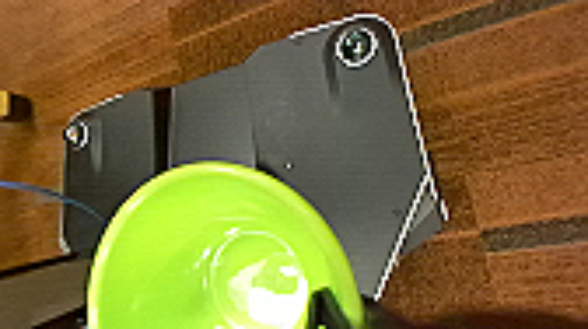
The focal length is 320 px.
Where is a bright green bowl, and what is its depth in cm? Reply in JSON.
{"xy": [218, 253], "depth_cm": 17.3}
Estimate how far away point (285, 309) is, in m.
0.156
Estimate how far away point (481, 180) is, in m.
0.618
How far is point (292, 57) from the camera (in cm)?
47.1
